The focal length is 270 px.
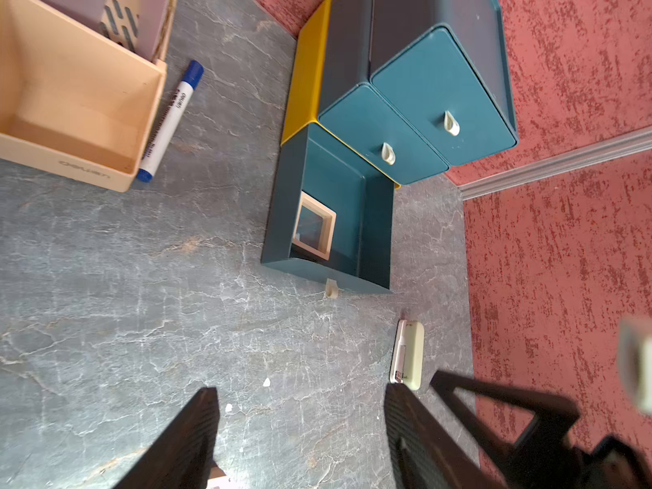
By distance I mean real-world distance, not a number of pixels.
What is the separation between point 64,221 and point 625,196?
0.98 meters

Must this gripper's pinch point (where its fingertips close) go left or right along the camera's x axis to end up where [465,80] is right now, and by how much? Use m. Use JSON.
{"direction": "right", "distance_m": 0.132}

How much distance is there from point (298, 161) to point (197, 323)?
0.20 metres

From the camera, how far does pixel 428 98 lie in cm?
27.7

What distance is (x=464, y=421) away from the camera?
204 millimetres

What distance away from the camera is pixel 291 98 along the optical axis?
377 millimetres

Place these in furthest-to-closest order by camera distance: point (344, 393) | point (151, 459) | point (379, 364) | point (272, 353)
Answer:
point (379, 364)
point (344, 393)
point (272, 353)
point (151, 459)

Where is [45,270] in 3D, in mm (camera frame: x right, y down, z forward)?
(-217, 19, 193)

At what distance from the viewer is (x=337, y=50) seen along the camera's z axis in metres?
0.32

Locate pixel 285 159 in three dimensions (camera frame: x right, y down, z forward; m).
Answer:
(-0.054, -0.103, 0.350)

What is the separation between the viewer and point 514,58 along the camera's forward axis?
0.50m

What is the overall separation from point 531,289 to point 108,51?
2.910 ft

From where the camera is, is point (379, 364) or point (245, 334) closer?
point (245, 334)

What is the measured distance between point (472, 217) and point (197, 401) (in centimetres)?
92.9

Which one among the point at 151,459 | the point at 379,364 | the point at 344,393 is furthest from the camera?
the point at 379,364

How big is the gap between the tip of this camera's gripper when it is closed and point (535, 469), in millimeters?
184

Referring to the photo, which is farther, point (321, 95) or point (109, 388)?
point (321, 95)

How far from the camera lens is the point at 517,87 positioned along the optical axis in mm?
553

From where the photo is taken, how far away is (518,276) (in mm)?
754

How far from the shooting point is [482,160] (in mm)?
765

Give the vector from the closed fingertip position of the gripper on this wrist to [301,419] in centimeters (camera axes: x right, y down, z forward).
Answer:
(-2.3, 15.2, 24.4)

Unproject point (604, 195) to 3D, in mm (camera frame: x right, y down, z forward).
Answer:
(627, -104, 679)

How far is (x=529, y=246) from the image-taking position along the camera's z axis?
0.75 metres

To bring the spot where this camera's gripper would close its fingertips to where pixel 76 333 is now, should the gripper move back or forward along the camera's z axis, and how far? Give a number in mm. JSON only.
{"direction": "forward", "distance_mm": 106}

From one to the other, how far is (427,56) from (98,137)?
0.29 meters

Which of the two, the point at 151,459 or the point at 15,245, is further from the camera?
the point at 15,245

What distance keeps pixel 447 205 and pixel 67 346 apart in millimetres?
786
